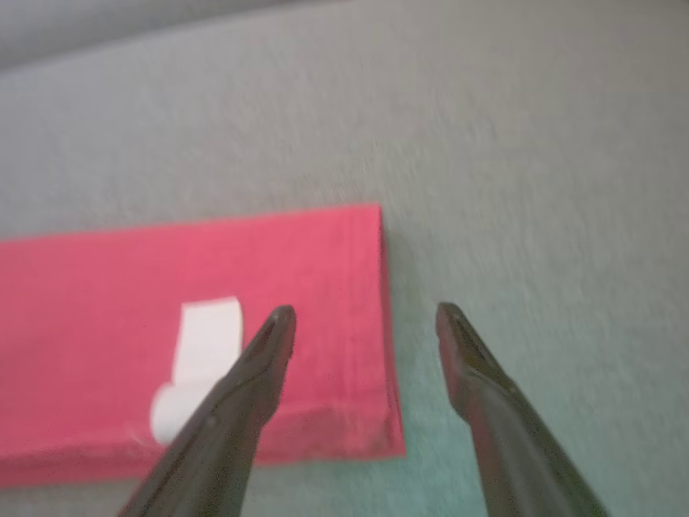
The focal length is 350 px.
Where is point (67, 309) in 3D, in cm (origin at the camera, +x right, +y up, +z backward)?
(-12.7, -2.3, -16.3)

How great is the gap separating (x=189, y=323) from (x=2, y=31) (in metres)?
0.540

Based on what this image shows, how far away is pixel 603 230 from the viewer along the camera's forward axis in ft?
0.545

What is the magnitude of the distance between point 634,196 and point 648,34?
0.157 metres

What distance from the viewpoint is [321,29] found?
0.898 ft

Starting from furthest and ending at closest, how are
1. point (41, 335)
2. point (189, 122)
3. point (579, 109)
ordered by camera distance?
point (189, 122) > point (579, 109) > point (41, 335)

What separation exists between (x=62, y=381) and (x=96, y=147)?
0.153 m

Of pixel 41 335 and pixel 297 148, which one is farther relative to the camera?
pixel 297 148

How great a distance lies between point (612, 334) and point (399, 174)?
0.413 ft

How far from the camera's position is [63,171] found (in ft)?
0.733

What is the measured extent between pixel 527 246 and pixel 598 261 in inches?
1.31

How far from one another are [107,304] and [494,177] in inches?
7.82

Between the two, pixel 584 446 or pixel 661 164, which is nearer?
pixel 584 446

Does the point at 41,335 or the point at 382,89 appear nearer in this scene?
the point at 41,335

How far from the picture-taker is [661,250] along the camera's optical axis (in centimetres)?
15.9

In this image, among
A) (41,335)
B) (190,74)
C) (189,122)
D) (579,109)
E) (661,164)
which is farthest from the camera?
(190,74)

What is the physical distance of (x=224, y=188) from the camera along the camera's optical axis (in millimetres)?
199

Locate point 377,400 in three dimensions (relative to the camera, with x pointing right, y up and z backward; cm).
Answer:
(1.2, -5.2, -12.5)

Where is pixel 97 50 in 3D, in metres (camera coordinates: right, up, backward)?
(-0.207, 0.174, -0.310)

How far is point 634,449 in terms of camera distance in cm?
12.4

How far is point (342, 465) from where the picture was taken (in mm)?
134

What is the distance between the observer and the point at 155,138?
8.92 inches

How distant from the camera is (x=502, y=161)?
190 millimetres
